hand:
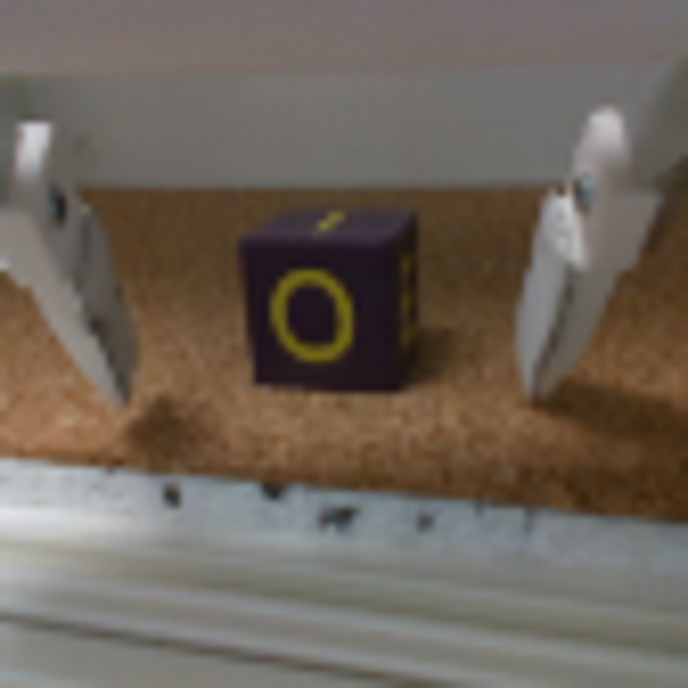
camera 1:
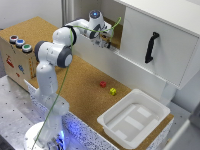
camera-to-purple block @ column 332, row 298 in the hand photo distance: 194 millimetres
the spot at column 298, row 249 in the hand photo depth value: 192 millimetres
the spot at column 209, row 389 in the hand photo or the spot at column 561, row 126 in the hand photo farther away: The spot at column 561, row 126 in the hand photo
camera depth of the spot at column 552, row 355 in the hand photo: 180 millimetres
